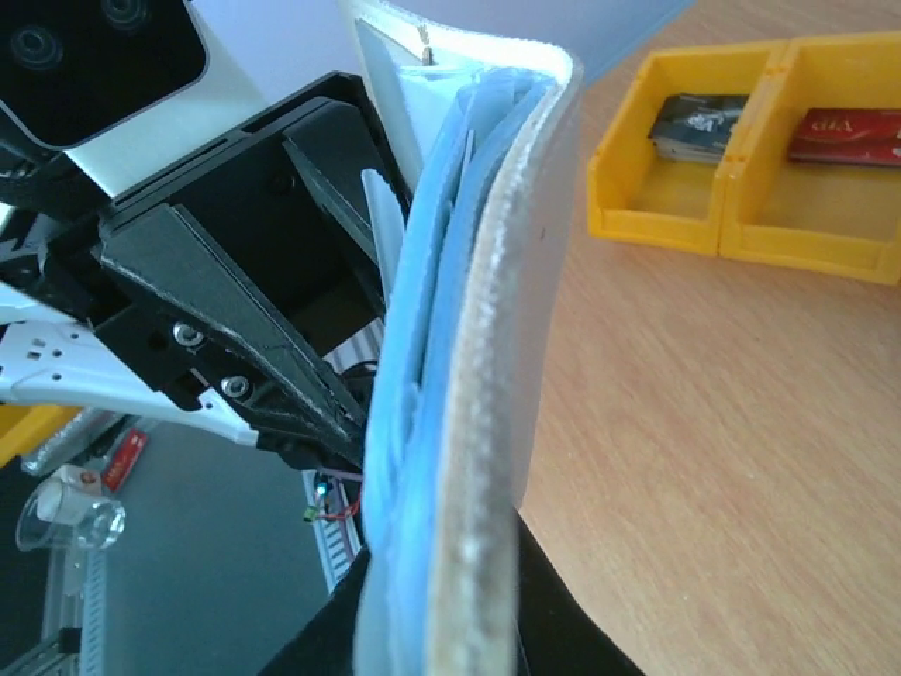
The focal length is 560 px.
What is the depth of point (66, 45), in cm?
11.7
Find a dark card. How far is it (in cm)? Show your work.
Location: (700, 120)
Opposite edges: (697, 162), (698, 96)
Span in pixels = sqrt((698 - 697)**2 + (162 - 96)**2) = 66 px
Physical span ~ 6.2 cm
Distance = focal length * physical span / span in pixels = 560 * 6.2 / 66 = 52.6 cm
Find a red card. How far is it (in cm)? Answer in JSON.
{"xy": [845, 134], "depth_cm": 44.6}
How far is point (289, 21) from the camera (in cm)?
55.2
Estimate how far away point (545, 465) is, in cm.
47.7
